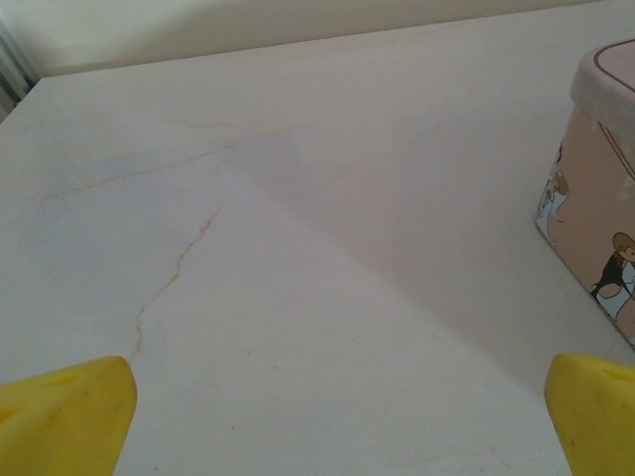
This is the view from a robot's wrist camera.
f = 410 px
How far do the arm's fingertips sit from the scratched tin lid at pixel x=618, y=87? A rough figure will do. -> 13 cm
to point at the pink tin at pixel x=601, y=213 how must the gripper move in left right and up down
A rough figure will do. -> right by 11 cm and up by 1 cm
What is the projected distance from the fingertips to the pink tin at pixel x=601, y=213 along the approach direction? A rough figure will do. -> 8 cm
